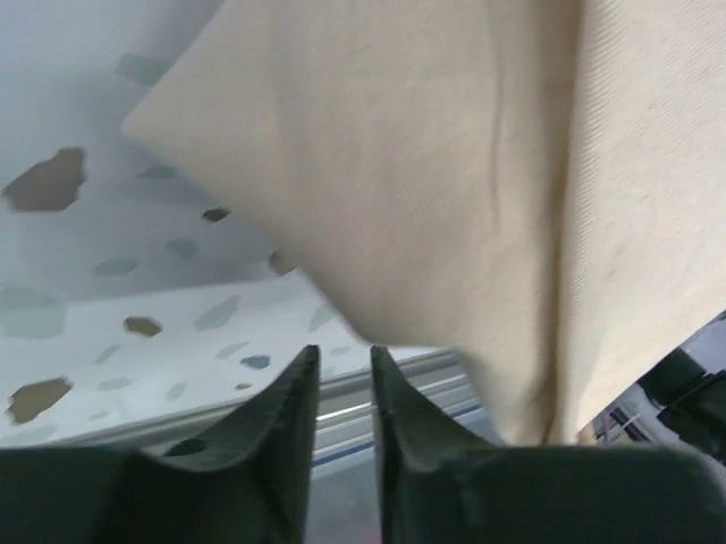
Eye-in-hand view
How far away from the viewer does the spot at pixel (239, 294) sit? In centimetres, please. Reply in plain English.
The camera is 16.4 cm from the spot at pixel (239, 294).

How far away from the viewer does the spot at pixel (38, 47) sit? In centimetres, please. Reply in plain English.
The camera is 8.9 cm from the spot at pixel (38, 47).

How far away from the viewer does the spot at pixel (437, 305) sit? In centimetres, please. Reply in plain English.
The camera is 8.1 cm from the spot at pixel (437, 305).

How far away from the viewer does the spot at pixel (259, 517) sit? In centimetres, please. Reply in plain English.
The camera is 7.5 cm from the spot at pixel (259, 517).

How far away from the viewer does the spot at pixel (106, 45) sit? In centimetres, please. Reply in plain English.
The camera is 9.4 cm from the spot at pixel (106, 45).

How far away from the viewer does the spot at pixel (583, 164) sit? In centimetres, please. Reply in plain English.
The camera is 7.0 cm from the spot at pixel (583, 164).

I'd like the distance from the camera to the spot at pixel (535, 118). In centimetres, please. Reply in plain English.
It's about 7.1 cm away.

